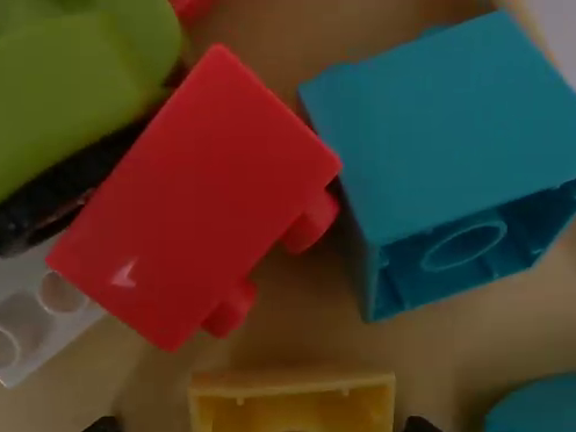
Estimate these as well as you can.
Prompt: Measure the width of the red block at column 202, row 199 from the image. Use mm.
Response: 19 mm

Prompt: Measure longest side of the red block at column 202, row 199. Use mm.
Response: 32 mm

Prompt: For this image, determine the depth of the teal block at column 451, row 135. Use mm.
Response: 58 mm

